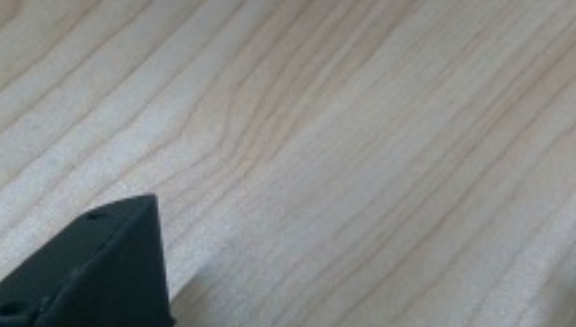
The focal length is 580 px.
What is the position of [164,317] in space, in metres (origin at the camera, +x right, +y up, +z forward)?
(-0.021, -0.026, 0.098)

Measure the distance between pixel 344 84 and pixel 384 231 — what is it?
0.04 metres

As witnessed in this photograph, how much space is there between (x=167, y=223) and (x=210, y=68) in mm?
38

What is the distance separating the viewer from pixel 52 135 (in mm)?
126

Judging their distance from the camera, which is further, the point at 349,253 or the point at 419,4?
the point at 419,4

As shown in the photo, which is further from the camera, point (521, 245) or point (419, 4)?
point (419, 4)

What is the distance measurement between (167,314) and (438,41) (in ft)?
0.27

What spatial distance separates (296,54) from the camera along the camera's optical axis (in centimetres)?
13.2

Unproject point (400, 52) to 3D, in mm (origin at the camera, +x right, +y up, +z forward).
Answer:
(25, 25, 131)

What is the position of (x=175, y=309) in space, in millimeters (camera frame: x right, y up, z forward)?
(-20, -26, 103)

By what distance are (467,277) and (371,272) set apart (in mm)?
18

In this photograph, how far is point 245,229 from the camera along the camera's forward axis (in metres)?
0.11

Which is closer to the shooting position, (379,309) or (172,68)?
(379,309)

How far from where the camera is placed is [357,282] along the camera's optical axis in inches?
4.05

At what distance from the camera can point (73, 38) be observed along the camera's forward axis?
14.0 centimetres

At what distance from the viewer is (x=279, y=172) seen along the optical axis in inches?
4.58

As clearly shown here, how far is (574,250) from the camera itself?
102mm

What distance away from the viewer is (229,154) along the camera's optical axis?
4.71 inches

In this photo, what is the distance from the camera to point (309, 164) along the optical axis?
117 mm

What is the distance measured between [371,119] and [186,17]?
0.166ft
